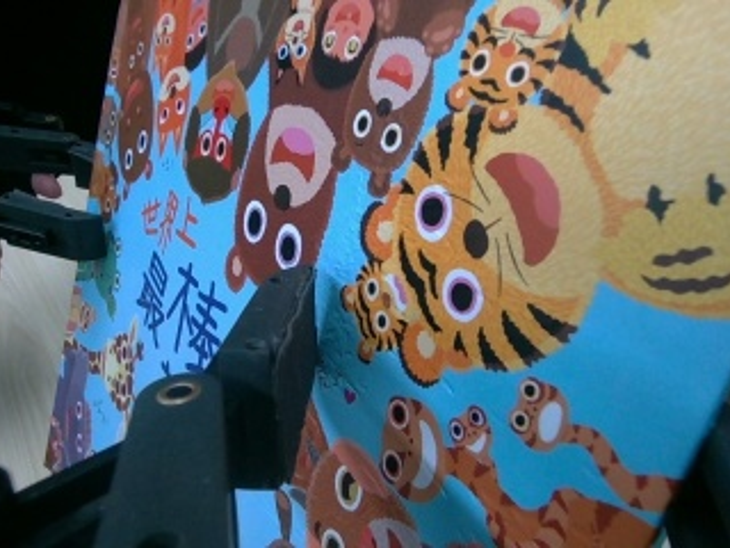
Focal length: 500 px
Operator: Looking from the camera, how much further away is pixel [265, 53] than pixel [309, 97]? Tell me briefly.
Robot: 21 mm behind.
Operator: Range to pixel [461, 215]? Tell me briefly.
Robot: Roughly 78 mm from the viewpoint.
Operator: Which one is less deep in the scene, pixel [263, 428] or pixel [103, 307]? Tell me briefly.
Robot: Pixel [263, 428], I think.
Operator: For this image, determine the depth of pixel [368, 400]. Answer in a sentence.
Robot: I'd estimate 92 mm.
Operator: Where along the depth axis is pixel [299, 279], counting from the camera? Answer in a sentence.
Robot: Its depth is about 93 mm.
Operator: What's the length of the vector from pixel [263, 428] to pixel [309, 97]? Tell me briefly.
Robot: Around 73 mm, point to point.
